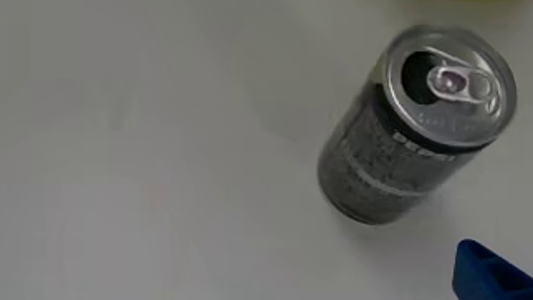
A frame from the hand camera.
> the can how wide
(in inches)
1.8 in.
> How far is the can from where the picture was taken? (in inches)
9.4 in.
